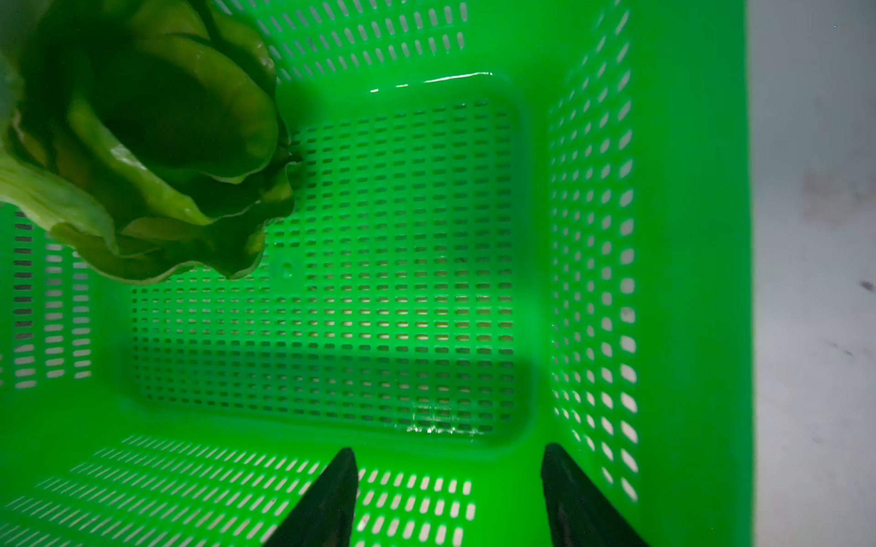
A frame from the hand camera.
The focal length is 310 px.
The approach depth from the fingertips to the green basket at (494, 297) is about 86mm.
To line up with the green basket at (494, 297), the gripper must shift right.
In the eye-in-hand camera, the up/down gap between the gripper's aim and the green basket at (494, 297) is 6mm up.
